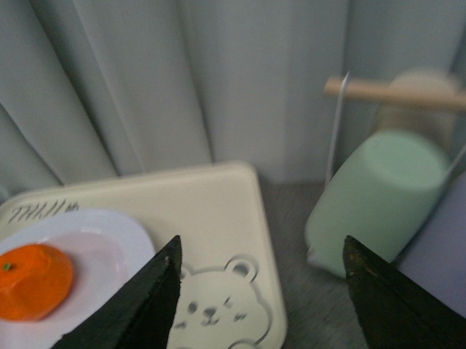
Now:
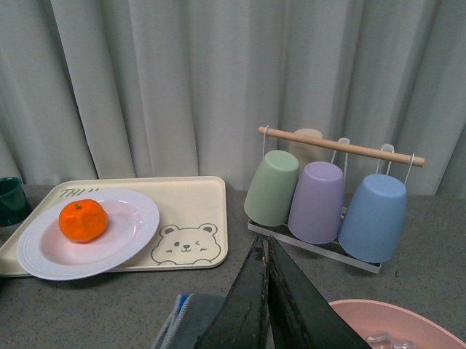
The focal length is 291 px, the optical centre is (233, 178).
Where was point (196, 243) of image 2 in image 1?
[226, 303]
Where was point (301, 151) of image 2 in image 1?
[413, 117]
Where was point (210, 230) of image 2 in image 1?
[245, 271]
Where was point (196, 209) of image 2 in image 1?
[217, 226]
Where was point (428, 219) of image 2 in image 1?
out of view
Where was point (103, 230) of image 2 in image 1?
[67, 291]
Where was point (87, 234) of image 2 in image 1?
[35, 311]
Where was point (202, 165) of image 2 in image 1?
[217, 146]
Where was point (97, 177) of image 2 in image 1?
[60, 184]
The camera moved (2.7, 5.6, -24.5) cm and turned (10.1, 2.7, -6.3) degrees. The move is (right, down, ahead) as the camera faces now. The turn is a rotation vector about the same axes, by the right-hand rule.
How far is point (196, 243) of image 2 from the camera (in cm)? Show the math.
In image 1: (226, 303)
Lens distortion: small
With the camera's turn undone = (226, 303) rotated by (-10.1, -2.7, 6.3) degrees = (193, 367)
Shift in y = 367 - 243 = 124 px
Pixels from centre = 367 - 178 = 189 px
Depth = (focal length · move down - pixels from centre · move ahead) / shift = (291 · 5.6 - 189 · (-24.5)) / 124 = (1629.6 - (-4630.5)) / 124 = 6260.1 / 124 = 50.5 cm
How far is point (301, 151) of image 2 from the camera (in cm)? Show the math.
In image 1: (413, 117)
Lens distortion: small
With the camera's turn undone = (413, 117) rotated by (-10.1, -2.7, 6.3) degrees = (395, 188)
Shift in x = 395 - 301 = 94 px
Pixels from centre = 395 - 233 = 162 px
Depth = (focal length · move right - pixels from centre · move ahead) / shift = (291 · 2.7 - 162 · (-24.5)) / 94 = (785.7 - (-3969)) / 94 = 4754.7 / 94 = 50.6 cm
